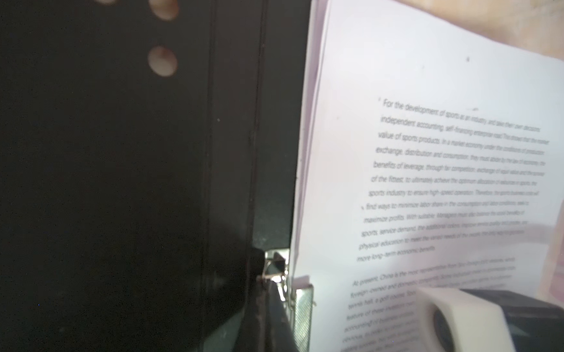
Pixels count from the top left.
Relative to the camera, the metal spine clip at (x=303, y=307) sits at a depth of 111mm.
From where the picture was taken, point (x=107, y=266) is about 69mm away.
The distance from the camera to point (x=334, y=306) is 123mm.
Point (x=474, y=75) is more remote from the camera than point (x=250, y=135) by 46mm.
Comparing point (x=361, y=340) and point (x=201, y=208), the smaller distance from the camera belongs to point (x=201, y=208).
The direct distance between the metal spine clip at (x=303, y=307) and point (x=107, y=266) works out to 87mm.
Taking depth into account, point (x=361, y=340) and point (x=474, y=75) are 159mm apart.
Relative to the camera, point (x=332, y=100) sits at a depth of 98mm.
